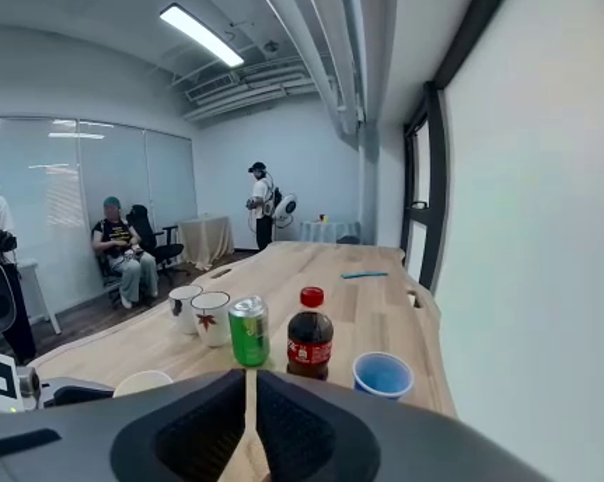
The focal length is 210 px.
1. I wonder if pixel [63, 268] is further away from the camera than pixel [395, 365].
yes
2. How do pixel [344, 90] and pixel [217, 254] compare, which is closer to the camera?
pixel [344, 90]
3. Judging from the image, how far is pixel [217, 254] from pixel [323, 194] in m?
approx. 1.98 m
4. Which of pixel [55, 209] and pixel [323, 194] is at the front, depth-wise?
pixel [55, 209]
